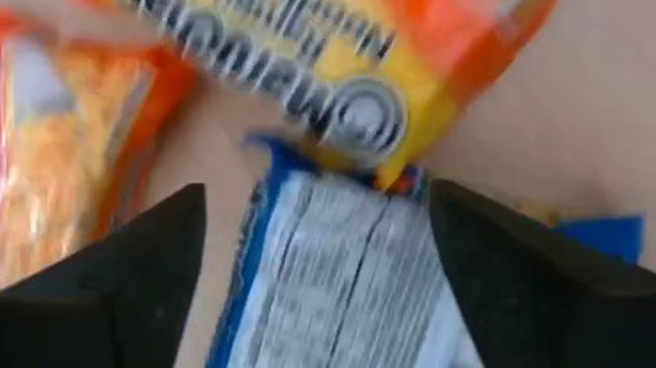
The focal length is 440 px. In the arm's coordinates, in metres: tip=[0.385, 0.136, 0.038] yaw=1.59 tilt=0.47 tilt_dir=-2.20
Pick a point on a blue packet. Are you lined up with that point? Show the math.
Blue packet: at (340, 270)
Where the gripper would land: (333, 193)
Offset right in the picture ≈ 0.003 m
Offset up in the picture ≈ -0.021 m
Picture right, in the arm's axes = (cos(yaw), sin(yaw)) = (cos(1.59), sin(1.59)) = (-0.019, 1.000)
Picture up, in the arm's axes = (-sin(yaw), cos(yaw)) = (-1.000, -0.019)
Move = offset right * picture right + offset up * picture up = 0.003 * (-0.019, 1.000) + (-0.021) * (-1.000, -0.019) = (0.021, 0.003) m
Goal = tip + move = (0.385, 0.136) + (0.021, 0.003) = (0.406, 0.139) m
Length of the move = sqrt(0.021^2 + 0.003^2) = 0.021 m
Lined up (within 0.02 m)? 0.021 >= 0.02, so no
